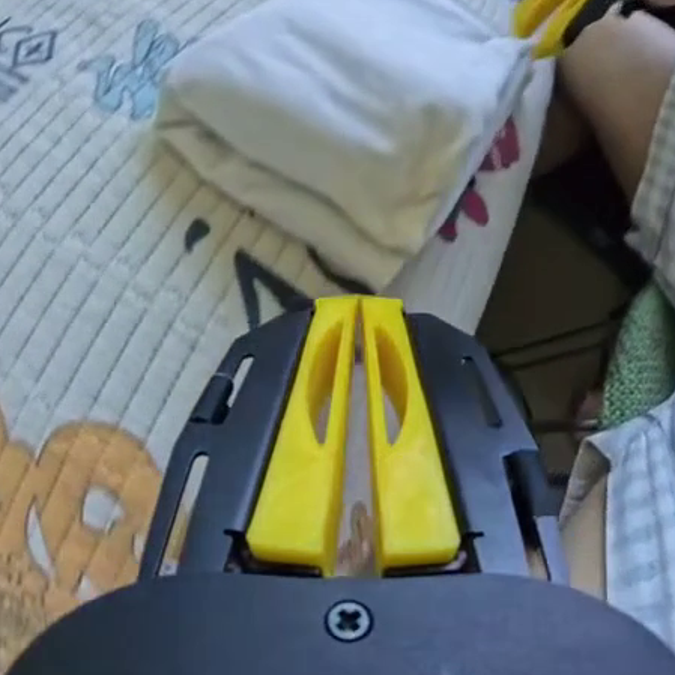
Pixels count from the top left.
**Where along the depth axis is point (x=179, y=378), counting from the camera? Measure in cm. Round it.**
17 cm

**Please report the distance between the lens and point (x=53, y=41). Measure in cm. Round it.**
18 cm

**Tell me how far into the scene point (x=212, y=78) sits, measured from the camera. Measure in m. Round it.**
0.16 m

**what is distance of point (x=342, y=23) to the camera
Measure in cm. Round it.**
18 cm

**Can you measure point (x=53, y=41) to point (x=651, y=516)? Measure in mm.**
435 mm

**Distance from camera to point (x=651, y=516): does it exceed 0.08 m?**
yep

